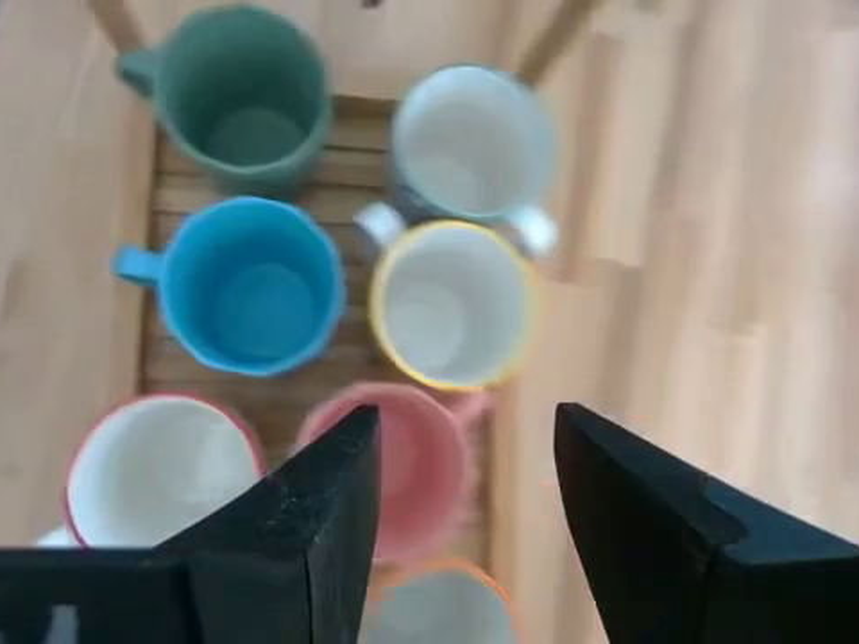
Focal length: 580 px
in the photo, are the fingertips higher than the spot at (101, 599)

yes

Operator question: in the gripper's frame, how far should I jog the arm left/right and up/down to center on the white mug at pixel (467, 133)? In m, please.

0.016 m right / 0.042 m up

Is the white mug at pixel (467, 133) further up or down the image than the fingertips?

up

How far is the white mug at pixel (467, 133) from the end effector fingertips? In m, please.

0.263 m

